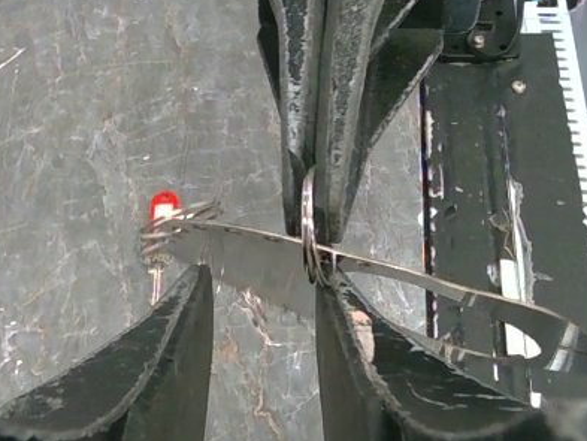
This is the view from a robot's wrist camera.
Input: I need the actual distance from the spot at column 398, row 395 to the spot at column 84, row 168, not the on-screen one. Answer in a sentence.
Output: The direct distance between the spot at column 398, row 395 and the spot at column 84, row 168 works out to 49.3 centimeters.
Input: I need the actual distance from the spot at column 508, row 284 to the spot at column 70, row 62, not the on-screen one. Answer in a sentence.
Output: The direct distance between the spot at column 508, row 284 and the spot at column 70, row 62 works out to 42.5 centimeters.
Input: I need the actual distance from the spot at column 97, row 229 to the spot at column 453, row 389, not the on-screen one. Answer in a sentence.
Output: The direct distance between the spot at column 97, row 229 and the spot at column 453, row 389 works out to 45.6 centimeters.
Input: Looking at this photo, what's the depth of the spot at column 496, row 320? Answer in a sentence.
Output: The spot at column 496, row 320 has a depth from the camera of 44.9 centimeters.
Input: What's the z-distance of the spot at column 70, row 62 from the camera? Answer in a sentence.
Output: The spot at column 70, row 62 is at a depth of 58.7 centimeters.
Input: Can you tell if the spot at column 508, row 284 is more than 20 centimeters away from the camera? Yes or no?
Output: yes
